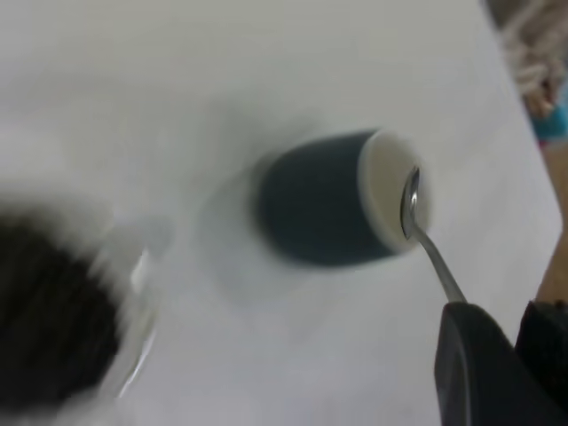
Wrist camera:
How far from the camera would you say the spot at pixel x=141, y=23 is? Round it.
33 cm

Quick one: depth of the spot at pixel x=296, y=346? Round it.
38 cm

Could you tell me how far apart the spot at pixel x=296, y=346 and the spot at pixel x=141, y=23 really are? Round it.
23 cm

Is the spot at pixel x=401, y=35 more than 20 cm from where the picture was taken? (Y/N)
Y

